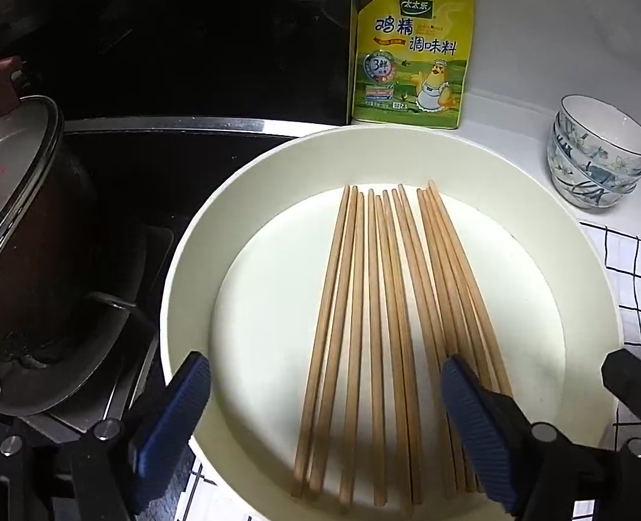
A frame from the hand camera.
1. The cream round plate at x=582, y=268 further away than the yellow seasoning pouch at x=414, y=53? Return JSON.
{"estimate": false}
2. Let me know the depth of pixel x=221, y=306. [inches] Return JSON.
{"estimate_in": 9.9}
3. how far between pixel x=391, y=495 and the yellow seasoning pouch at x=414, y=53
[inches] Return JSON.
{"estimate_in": 15.7}
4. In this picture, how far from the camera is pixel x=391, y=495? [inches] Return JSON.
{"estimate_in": 7.2}
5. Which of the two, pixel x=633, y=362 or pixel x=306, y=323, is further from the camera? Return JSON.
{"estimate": "pixel x=306, y=323"}
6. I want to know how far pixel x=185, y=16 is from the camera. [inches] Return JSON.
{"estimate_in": 11.3}
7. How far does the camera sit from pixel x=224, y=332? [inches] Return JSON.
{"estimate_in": 9.5}
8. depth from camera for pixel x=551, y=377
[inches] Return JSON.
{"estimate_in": 8.6}
